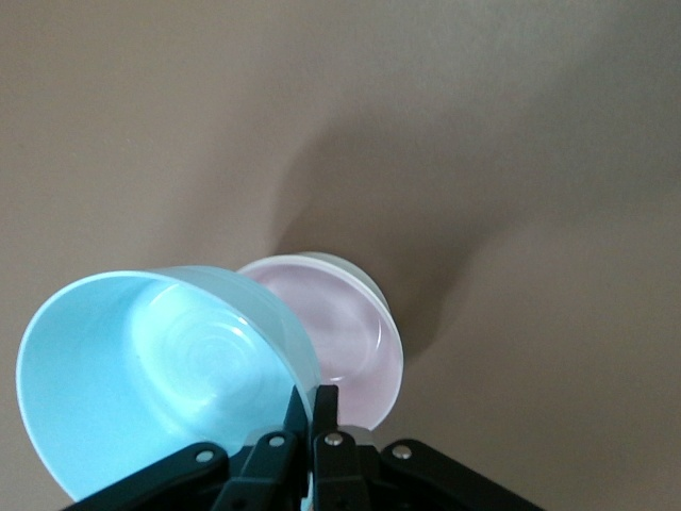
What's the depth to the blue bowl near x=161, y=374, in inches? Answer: Roughly 7.8 inches.
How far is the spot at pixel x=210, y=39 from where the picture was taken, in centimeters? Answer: I'd estimate 24.1 centimeters.
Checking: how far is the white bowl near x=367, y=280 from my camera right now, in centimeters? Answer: I'd estimate 25.4 centimeters.
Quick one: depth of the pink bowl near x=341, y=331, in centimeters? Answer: That's 25.9 centimeters.
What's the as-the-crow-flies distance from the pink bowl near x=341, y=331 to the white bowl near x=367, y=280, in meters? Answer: I'd say 0.037 meters.
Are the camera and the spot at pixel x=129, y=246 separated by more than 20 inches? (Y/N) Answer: N
